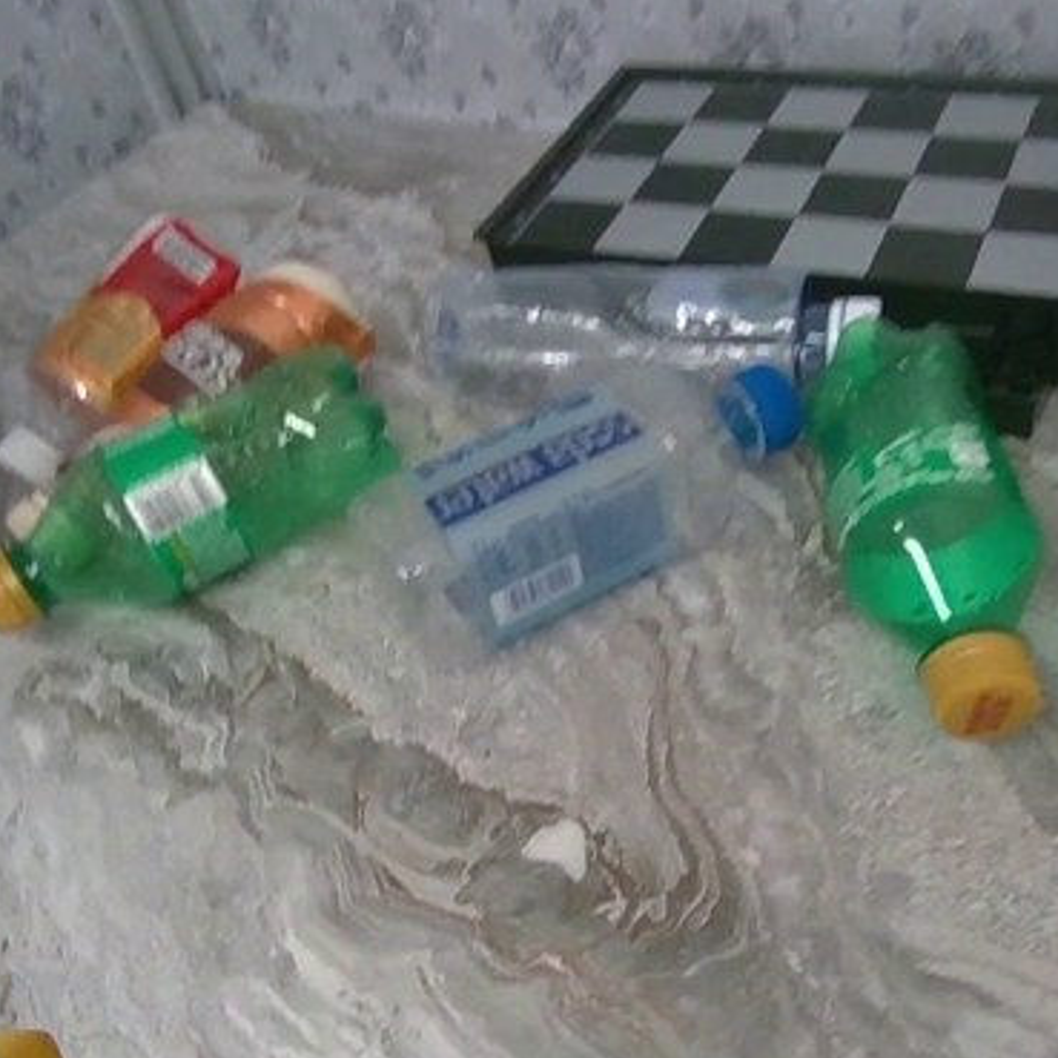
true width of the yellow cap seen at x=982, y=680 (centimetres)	3
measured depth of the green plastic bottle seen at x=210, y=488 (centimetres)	40
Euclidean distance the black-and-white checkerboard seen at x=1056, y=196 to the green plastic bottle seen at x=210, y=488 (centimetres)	36
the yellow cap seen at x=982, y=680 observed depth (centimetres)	30
